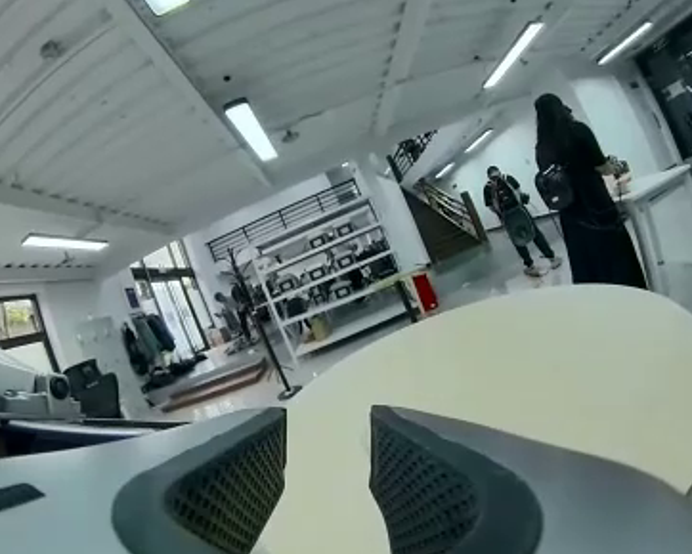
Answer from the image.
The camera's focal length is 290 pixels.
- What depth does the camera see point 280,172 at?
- 4.38 metres
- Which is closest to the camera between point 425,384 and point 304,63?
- Point 425,384
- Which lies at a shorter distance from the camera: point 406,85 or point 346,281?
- Point 406,85
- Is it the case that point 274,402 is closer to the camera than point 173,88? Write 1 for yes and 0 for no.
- 0
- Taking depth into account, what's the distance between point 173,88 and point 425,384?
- 2.63 metres
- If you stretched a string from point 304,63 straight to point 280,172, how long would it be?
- 2.22 metres
